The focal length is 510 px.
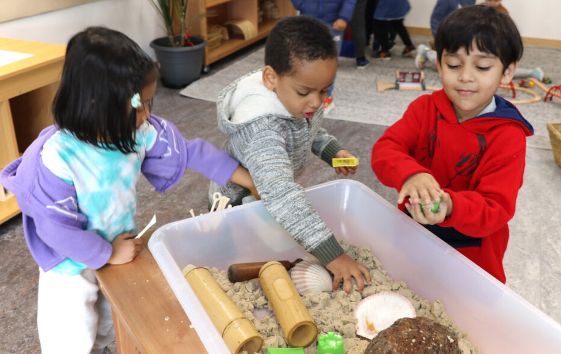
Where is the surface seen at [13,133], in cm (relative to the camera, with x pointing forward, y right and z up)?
(174, -91, 15)

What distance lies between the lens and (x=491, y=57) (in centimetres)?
84

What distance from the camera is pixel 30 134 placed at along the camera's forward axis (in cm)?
203

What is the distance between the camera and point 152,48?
3.12 meters

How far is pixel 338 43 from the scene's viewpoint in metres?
2.95

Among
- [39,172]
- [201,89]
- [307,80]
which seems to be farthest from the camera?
[201,89]

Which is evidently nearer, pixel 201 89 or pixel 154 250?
pixel 154 250

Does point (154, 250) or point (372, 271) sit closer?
point (154, 250)

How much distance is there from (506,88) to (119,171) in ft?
9.72

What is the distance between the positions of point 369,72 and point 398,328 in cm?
306

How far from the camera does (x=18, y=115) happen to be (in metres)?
2.01

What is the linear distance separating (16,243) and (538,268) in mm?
1739

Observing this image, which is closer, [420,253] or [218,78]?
[420,253]

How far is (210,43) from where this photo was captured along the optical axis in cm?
350

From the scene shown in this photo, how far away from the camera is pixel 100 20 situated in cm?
287

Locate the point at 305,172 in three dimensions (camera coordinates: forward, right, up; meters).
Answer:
(2.21, 0.11, 0.02)

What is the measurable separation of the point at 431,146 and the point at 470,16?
24 centimetres

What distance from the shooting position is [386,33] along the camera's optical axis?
386 centimetres

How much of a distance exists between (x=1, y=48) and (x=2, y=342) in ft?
3.49

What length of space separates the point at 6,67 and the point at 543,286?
5.98 ft

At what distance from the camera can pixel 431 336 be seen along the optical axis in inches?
27.8

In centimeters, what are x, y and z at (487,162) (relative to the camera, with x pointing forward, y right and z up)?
(88, 36, 3)

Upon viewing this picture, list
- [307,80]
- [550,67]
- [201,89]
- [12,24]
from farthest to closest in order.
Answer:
[550,67] > [201,89] > [12,24] > [307,80]
